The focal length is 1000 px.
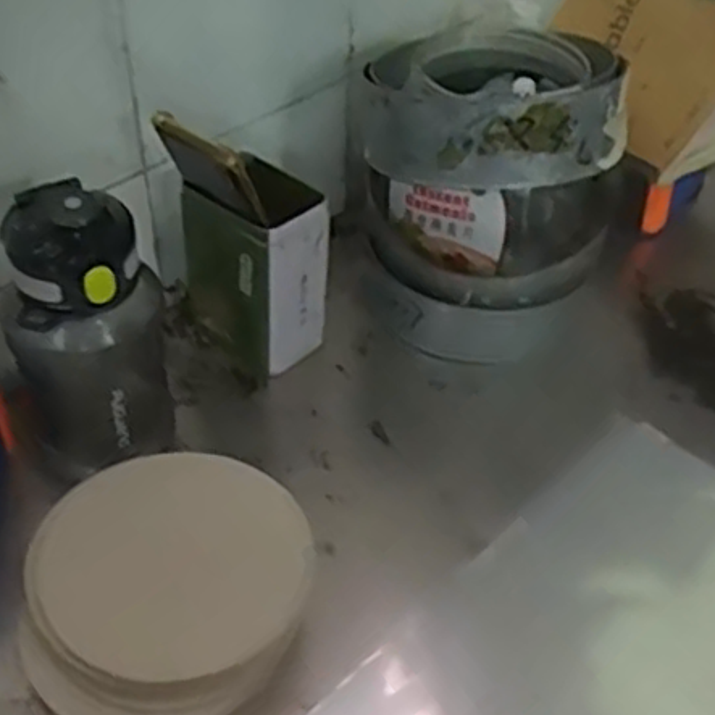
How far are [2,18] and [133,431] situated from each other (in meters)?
0.263

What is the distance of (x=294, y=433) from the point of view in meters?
0.670

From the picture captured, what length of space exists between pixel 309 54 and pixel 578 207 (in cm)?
25.6

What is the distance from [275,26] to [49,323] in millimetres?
345

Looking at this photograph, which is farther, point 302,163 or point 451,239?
point 302,163

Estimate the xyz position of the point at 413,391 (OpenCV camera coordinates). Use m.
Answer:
(0.040, 0.024, 0.723)

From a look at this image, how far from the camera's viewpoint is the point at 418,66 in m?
0.682

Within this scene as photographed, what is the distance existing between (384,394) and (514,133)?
0.664 feet

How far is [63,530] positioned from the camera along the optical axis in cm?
54.5

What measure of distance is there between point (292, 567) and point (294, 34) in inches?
17.87

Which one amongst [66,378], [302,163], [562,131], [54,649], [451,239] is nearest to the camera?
[54,649]

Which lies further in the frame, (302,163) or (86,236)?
(302,163)

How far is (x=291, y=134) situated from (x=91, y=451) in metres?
0.303

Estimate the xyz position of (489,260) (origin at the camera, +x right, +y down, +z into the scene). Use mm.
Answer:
(93, -68, 707)

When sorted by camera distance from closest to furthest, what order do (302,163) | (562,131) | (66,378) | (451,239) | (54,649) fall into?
1. (54,649)
2. (66,378)
3. (562,131)
4. (451,239)
5. (302,163)

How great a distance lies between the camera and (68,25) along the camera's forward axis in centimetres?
57.8

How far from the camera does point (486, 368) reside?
76.4cm

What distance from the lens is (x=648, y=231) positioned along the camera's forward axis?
85.2cm

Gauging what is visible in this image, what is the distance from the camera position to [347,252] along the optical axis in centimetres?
79.7

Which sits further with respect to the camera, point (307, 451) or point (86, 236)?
point (307, 451)

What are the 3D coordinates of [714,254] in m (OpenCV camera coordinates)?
(0.334, -0.097, 0.953)

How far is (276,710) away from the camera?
0.521m

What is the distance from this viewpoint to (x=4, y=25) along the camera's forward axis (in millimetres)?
507
